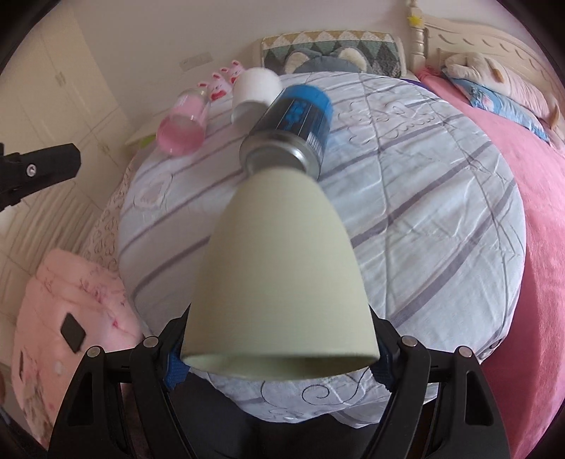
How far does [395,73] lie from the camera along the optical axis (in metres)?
0.65

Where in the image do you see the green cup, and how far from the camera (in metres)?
[278, 268], 0.070 metres

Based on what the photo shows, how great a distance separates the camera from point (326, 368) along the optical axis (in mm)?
88

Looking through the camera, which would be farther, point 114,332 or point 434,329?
point 114,332

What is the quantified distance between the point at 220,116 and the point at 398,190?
0.30 m

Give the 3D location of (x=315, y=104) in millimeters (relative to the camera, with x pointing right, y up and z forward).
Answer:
(32, 121, 163)

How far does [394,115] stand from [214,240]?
0.904 ft

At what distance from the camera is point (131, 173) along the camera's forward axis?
1.06 m

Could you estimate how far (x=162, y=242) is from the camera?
0.18 m

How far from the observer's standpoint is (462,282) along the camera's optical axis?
4.01 inches

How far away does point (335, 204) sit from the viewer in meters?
0.16

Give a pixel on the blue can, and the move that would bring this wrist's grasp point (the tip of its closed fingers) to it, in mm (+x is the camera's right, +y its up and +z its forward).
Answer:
(292, 117), offset (9, 130, 15)

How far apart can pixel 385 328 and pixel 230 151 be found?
0.23m

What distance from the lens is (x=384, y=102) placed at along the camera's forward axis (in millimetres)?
245

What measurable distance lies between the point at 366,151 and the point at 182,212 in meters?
0.19

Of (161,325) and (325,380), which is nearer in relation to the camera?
(325,380)

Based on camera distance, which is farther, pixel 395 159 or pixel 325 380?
pixel 395 159

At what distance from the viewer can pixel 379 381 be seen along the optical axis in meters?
0.07

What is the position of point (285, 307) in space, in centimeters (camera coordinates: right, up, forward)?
(0.2, -1.9, 6.2)
